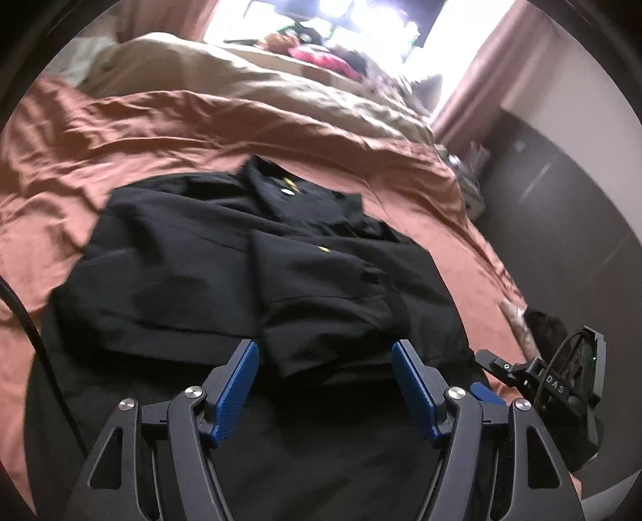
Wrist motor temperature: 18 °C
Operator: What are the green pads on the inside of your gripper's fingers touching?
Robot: The pads on my gripper's fingers are blue, not green, and they don't appear to be gripping anything.
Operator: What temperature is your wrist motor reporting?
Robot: My wrist motor is reporting 18 °C.
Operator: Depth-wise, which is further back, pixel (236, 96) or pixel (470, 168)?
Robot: My answer is pixel (470, 168).
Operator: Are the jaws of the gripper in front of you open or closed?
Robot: Open
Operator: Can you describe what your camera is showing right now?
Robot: A black collared garment lies on a bed with pinkish-orange bedding, with gripper fingers in the foreground and a bright window with curtains behind.
